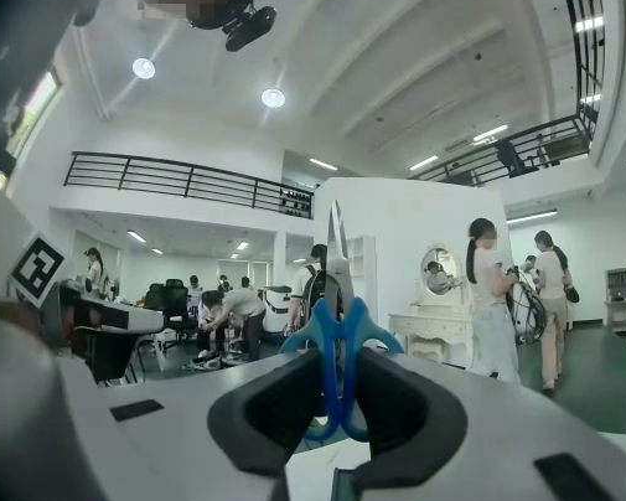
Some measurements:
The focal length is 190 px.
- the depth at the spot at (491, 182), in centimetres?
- Around 238.7 centimetres.
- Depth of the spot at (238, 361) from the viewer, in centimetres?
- Depth: 229.3 centimetres.
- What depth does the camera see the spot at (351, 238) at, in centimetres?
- The camera is 317.1 centimetres from the spot at (351, 238).
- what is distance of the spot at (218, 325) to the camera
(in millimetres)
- The depth is 2589 millimetres.
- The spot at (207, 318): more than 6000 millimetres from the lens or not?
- no
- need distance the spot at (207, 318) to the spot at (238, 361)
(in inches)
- I'd say 33.2 inches.
